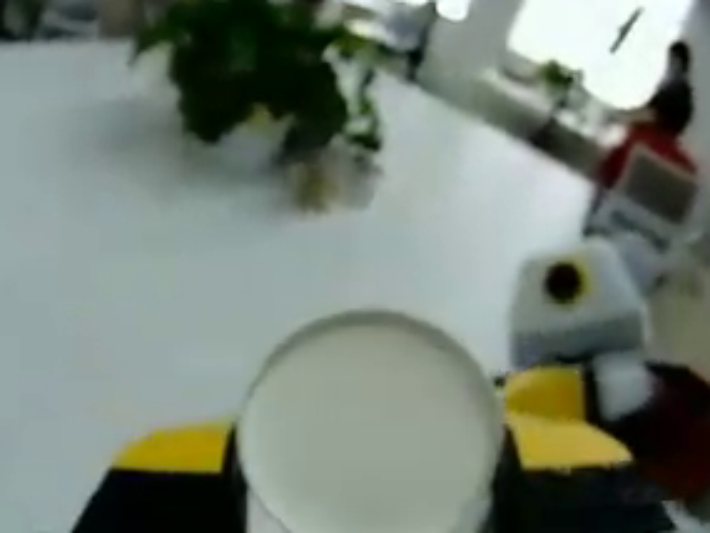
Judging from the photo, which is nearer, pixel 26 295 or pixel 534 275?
pixel 534 275

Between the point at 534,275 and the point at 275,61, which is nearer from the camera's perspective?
the point at 534,275

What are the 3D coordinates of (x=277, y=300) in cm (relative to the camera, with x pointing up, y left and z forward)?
(-4.0, 9.0, 62.0)

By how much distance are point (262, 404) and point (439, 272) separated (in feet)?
2.401

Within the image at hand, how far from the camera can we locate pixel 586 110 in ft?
10.054

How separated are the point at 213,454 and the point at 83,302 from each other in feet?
1.499

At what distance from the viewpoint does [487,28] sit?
476.0cm

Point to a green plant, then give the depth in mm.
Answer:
(265, 70), 683 mm

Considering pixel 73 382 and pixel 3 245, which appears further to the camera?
pixel 3 245

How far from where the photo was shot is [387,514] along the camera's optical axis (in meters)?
0.089

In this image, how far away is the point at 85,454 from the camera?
360mm

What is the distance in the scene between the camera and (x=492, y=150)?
5.209 ft

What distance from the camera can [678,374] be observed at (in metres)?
0.240

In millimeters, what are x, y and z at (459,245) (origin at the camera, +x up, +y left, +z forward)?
(35, -184, 923)

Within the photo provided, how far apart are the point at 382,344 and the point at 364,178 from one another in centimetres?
77.6

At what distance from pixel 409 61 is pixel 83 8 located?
157.5cm

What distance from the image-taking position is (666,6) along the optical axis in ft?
12.861

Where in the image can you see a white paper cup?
(364, 444)

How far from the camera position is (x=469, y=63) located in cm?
493.3
